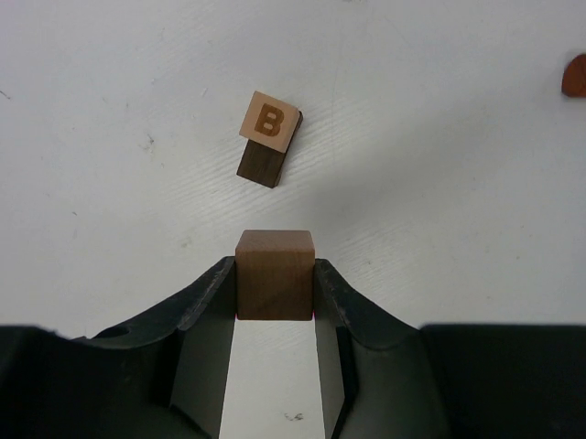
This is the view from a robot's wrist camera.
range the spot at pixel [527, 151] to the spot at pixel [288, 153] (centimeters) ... 18.5
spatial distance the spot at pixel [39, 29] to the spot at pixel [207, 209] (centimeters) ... 20.0
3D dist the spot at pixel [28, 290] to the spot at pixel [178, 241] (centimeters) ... 15.3
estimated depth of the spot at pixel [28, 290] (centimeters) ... 32.6
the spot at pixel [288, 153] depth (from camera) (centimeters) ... 28.8
